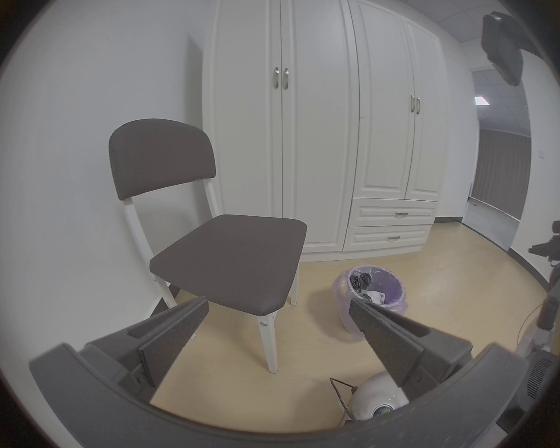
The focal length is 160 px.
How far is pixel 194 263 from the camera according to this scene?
1.078 ft

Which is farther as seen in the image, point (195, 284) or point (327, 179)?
point (327, 179)

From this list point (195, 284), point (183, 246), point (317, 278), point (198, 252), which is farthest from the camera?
point (317, 278)

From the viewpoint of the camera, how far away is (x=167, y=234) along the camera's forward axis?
715mm

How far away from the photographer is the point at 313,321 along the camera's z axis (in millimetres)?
625

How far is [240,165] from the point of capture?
0.75 m

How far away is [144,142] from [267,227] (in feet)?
1.42

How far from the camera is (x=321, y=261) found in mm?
1034

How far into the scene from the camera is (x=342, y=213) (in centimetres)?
88.5

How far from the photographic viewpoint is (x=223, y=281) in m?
0.28

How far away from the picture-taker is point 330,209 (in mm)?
872

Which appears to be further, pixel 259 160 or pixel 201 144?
pixel 259 160

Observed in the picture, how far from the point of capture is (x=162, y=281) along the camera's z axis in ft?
1.29

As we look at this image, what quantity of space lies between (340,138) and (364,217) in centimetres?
48.2

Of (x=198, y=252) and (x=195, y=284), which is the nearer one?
(x=195, y=284)

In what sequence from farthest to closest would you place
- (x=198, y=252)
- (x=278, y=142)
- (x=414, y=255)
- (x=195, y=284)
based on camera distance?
(x=414, y=255) > (x=278, y=142) > (x=198, y=252) > (x=195, y=284)

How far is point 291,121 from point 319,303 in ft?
2.97

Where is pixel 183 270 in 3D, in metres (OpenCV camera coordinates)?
(-0.215, 0.103, 0.307)

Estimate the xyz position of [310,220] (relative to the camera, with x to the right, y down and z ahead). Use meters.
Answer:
(0.179, -0.019, 0.900)

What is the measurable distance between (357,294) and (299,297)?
34.5cm

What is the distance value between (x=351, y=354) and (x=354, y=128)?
3.385 feet

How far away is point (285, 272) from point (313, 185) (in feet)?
1.99

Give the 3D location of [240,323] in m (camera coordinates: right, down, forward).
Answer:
(-0.176, 0.446, 0.618)
